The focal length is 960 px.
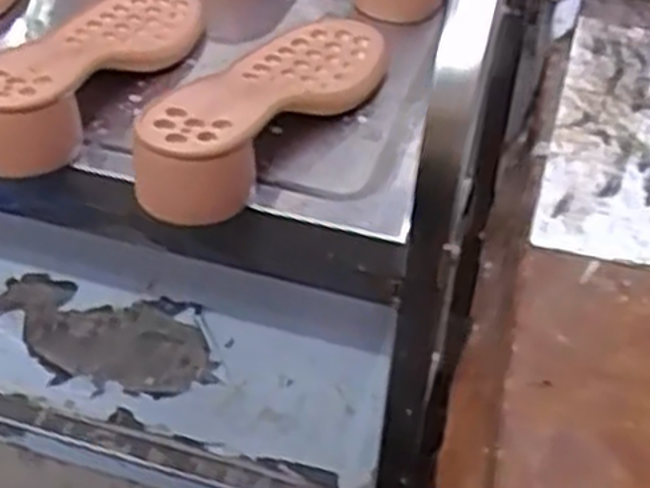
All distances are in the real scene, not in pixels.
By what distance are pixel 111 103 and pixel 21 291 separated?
330 mm

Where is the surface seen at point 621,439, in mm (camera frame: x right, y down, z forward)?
(145, 95, 480)

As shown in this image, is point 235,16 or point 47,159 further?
point 235,16

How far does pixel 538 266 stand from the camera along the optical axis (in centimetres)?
57.7

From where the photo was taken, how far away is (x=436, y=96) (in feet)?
1.813

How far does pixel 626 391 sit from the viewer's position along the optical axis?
50.5 centimetres

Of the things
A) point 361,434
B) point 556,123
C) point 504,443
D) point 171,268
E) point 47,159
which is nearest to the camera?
point 504,443

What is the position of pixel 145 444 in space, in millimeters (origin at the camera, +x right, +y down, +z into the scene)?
(-140, 156, 756)

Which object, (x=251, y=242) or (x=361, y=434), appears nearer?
(x=251, y=242)

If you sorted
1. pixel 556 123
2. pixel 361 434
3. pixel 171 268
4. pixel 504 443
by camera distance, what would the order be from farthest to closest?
pixel 171 268 → pixel 361 434 → pixel 556 123 → pixel 504 443

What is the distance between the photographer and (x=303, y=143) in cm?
61.3

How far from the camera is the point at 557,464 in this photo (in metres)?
0.469

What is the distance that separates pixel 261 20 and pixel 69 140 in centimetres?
26.4

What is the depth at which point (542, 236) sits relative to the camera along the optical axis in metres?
0.593

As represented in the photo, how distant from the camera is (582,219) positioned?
23.78 inches

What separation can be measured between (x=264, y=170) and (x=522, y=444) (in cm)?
21.8

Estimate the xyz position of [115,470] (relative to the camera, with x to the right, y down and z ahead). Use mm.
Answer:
(-165, 177, 761)

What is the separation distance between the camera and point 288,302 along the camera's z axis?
869 mm

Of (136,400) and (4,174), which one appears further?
(136,400)

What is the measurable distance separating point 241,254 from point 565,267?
0.194 meters

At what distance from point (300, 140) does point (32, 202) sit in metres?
0.174

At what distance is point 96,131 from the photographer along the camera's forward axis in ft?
1.968

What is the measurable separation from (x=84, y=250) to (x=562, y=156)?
1.549 ft
